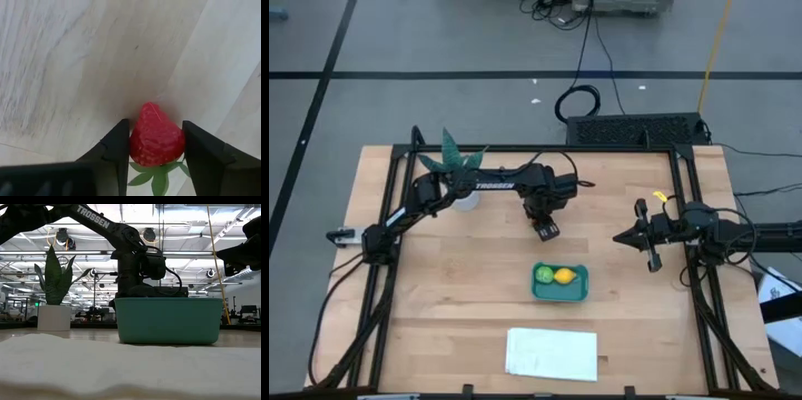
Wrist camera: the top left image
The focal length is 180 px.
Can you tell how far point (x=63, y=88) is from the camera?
9.7 centimeters
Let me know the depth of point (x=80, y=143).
10.7 centimeters
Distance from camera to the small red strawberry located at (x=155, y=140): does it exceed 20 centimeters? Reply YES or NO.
NO
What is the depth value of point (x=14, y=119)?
10.1 centimeters
